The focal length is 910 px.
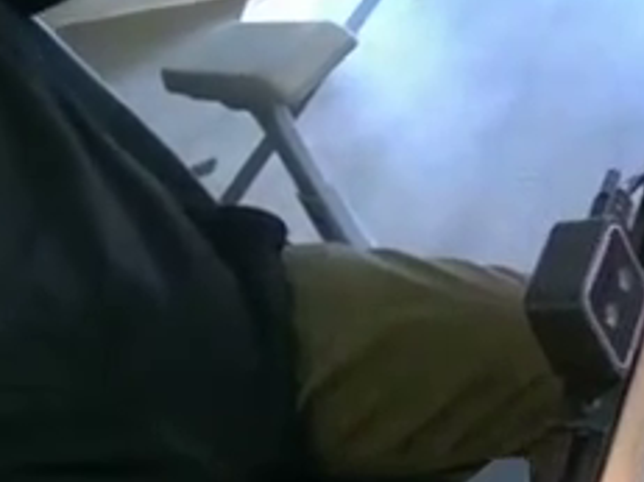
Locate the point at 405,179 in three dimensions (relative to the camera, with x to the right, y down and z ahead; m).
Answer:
(0.176, -0.125, 1.894)

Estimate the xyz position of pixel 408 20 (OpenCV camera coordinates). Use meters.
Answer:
(0.234, -0.571, 2.446)

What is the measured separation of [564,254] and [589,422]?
6.5 centimetres

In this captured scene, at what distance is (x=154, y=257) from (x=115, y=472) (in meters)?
0.124

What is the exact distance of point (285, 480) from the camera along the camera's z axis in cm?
60.3

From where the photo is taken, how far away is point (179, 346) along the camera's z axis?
558mm

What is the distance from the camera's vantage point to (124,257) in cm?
54.3

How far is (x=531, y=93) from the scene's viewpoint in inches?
74.91

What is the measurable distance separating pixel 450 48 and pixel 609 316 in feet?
6.469

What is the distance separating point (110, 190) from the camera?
22.21 inches

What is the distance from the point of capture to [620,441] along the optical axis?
0.316 m

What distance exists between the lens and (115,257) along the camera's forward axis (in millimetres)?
539

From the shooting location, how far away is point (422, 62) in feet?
7.299

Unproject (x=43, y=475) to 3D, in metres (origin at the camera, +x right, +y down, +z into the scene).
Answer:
(-0.146, 0.128, 0.531)

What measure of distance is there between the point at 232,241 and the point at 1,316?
6.95 inches

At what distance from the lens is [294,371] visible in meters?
0.613

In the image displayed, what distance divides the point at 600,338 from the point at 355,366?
296mm

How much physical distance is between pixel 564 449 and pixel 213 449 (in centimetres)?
28.2
